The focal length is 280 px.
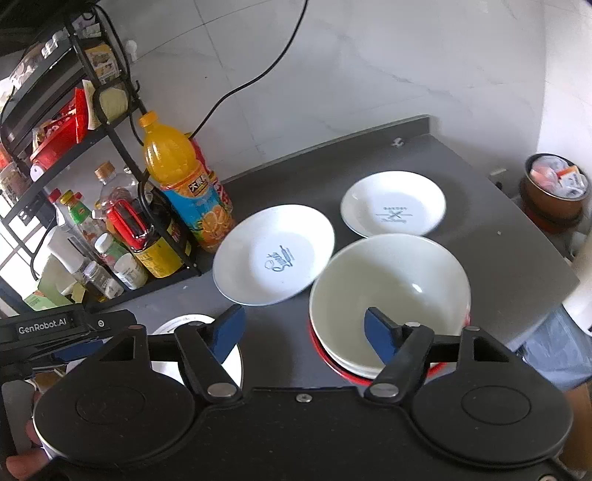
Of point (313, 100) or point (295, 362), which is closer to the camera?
point (295, 362)

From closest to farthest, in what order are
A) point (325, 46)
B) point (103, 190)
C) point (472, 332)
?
point (472, 332) < point (103, 190) < point (325, 46)

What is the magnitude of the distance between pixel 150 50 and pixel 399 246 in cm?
55.4

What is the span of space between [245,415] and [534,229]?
0.501 m

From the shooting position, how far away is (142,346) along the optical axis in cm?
7.1

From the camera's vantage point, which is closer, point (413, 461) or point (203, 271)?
point (413, 461)

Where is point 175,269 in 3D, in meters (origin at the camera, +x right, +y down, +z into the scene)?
(-0.241, 0.045, 0.474)

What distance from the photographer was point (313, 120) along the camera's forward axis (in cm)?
55.5

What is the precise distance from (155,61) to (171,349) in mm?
551

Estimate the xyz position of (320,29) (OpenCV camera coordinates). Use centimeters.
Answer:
(3.2, -42.4, 41.6)

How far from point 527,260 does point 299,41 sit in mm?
559

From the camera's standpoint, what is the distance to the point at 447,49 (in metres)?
0.466

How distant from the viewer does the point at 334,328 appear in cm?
26.0

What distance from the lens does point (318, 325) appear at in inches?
9.66

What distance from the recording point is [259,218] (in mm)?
498

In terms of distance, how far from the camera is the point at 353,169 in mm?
577

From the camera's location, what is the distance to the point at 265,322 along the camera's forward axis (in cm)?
38.6

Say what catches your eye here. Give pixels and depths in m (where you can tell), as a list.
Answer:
- gold-rimmed plate (181, 321)
- red dish (326, 359)
- small plate (392, 204): 0.466 m
- full waste bin (555, 189)
